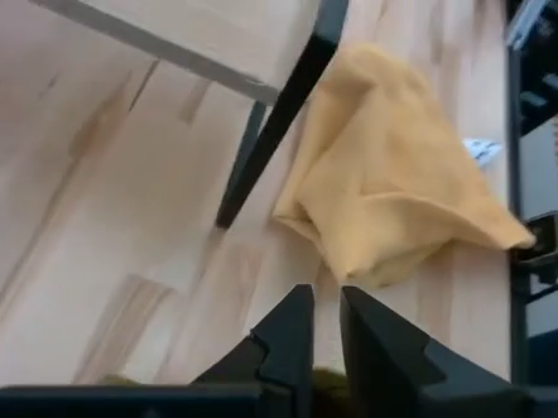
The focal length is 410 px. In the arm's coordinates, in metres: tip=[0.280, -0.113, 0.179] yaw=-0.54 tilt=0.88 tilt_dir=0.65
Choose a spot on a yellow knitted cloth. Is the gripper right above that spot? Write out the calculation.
Yellow knitted cloth: at (389, 178)
Where the gripper would land: (183, 380)
Gap right in the image: about 0.156 m
Gap up in the image: about 0.177 m
Image right, in the arm's axes = (cos(yaw), sin(yaw)) = (cos(-0.54), sin(-0.54)) = (0.858, -0.514)
Image up, in the arm's axes = (-sin(yaw), cos(yaw)) = (0.514, 0.858)
Move = gap right * image right + gap up * image up = 0.156 * (0.858, -0.514) + 0.177 * (0.514, 0.858) = (0.225, 0.072) m
Goal = tip + move = (0.280, -0.113) + (0.225, 0.072) = (0.505, -0.041) m
Length of the move = sqrt(0.225^2 + 0.072^2) = 0.236 m
Lined up (within 0.02 m)? 0.236 >= 0.02, so no
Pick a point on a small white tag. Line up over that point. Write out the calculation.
Small white tag: at (480, 150)
Where the gripper would land: (183, 380)
Gap right in the image: about 0.308 m
Gap up in the image: about 0.265 m
Image right, in the arm's axes = (cos(yaw), sin(yaw)) = (cos(-0.54), sin(-0.54)) = (0.858, -0.514)
Image up, in the arm's axes = (-sin(yaw), cos(yaw)) = (0.514, 0.858)
Move = gap right * image right + gap up * image up = 0.308 * (0.858, -0.514) + 0.265 * (0.514, 0.858) = (0.400, 0.069) m
Goal = tip + move = (0.280, -0.113) + (0.400, 0.069) = (0.680, -0.044) m
Length of the move = sqrt(0.400^2 + 0.069^2) = 0.406 m
Lined up before the move (within 0.02 m)? 0.406 >= 0.02, so no
